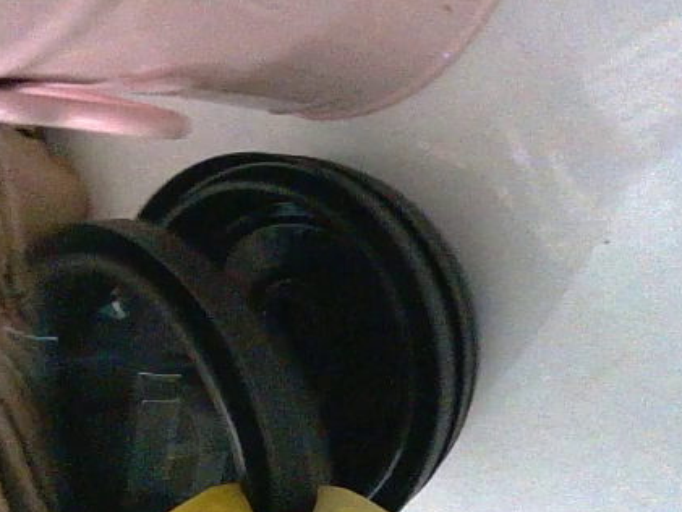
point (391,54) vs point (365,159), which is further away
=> point (365,159)
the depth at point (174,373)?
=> roughly 11.9 centimetres
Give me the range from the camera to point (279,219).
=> roughly 13.4 centimetres
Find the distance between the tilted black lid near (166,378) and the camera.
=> roughly 12.2 centimetres
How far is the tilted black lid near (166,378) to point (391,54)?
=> roughly 7.8 centimetres
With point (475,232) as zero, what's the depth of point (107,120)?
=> roughly -5.8 centimetres
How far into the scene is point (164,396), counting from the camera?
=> roughly 12.3 centimetres
